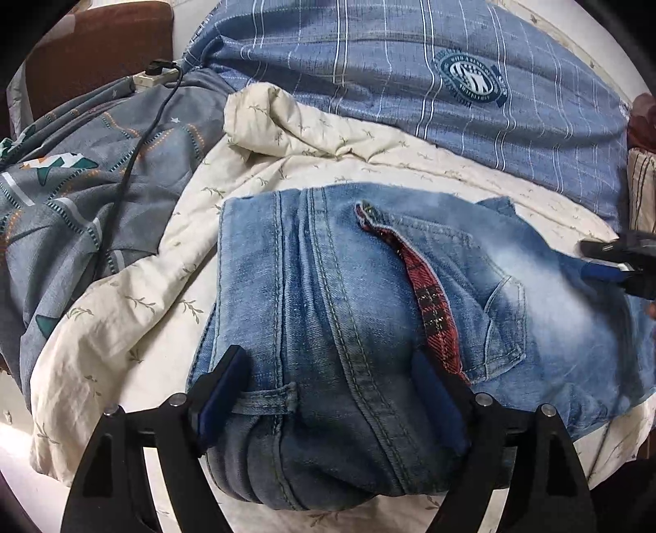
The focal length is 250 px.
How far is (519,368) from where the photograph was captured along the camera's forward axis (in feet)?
0.374

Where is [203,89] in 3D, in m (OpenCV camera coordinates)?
(-0.203, -0.317, 0.288)

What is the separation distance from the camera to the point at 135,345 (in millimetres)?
132

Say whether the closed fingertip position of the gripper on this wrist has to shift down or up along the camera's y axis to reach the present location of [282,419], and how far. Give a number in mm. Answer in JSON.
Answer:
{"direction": "down", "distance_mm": 24}

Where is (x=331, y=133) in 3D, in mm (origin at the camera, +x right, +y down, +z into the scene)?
(6, -213, 317)

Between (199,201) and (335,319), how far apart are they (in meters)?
0.184

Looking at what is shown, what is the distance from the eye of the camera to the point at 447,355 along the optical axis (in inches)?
4.07

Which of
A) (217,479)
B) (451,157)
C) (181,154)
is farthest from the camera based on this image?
(451,157)

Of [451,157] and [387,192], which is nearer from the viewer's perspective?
[387,192]

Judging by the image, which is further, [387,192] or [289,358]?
[387,192]

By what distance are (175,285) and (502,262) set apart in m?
0.241

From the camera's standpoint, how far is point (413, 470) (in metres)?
0.077

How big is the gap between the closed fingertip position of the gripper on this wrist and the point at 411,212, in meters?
0.103

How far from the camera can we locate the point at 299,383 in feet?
0.323

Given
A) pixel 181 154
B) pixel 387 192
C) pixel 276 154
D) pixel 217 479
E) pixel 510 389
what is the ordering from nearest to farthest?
pixel 217 479 < pixel 510 389 < pixel 387 192 < pixel 181 154 < pixel 276 154

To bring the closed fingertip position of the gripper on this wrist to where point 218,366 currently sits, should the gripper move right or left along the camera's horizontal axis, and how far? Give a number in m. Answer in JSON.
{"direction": "left", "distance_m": 0.042}

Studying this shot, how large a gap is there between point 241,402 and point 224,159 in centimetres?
24.8

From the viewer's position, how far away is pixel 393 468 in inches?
3.13

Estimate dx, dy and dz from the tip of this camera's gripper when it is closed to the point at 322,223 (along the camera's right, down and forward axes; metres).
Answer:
(-0.002, -0.066, 0.004)

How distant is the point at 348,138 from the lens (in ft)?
1.056

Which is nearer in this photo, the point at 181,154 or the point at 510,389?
the point at 510,389

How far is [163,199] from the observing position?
0.193m

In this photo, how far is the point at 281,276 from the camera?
119mm

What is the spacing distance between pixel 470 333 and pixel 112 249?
0.823ft

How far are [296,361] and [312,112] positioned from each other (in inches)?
14.25

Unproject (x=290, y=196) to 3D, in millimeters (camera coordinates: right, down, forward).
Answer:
(-23, -54, 152)

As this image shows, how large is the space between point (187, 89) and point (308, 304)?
16.88 inches
